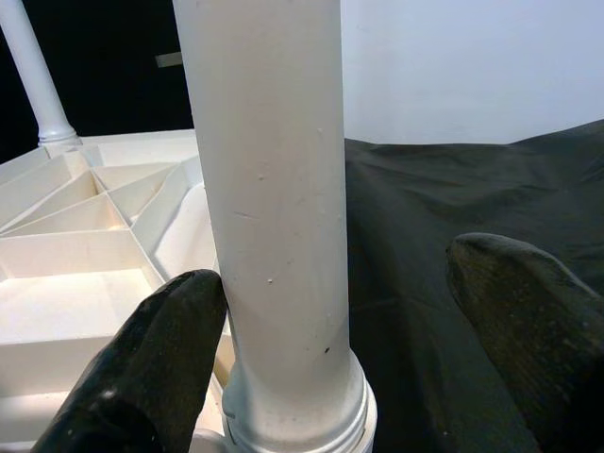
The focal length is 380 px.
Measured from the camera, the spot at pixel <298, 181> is 81 mm away.
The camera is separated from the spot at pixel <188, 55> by 77 mm.
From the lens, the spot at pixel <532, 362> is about 68 mm away.
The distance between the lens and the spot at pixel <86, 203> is 337 mm.
